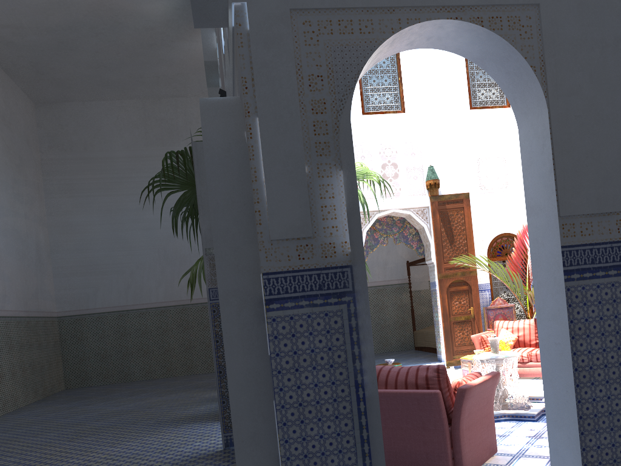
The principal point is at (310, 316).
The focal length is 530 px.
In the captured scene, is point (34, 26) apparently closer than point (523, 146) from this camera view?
No

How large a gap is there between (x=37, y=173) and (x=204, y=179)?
6.89 metres

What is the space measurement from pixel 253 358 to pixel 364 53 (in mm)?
1103

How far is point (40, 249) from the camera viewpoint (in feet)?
30.0

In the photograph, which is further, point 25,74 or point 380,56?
point 25,74

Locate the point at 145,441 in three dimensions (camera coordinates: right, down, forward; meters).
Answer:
(-1.41, 1.06, 4.54)

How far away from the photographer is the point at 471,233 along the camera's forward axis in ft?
25.3

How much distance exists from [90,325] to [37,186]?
259 cm

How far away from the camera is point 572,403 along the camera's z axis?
1.73 meters

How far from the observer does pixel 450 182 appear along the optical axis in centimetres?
779

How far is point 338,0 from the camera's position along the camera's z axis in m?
1.78

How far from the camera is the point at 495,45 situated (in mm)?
1726

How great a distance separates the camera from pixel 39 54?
26.0 feet

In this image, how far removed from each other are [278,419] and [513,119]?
766cm

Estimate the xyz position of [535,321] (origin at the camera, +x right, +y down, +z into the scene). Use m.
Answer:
(2.81, 0.05, 6.64)

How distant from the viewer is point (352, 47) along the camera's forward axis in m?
1.80

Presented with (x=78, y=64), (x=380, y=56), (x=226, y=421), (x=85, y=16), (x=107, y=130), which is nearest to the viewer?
(x=380, y=56)

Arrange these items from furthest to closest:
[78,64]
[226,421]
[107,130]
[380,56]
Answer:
[107,130], [78,64], [226,421], [380,56]

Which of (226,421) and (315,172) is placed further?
(226,421)

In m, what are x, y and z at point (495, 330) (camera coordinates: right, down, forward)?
(2.40, 0.17, 6.88)

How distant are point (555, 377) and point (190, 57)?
8.42 m

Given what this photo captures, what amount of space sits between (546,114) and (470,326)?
626 cm

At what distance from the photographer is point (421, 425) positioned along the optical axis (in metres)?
3.04
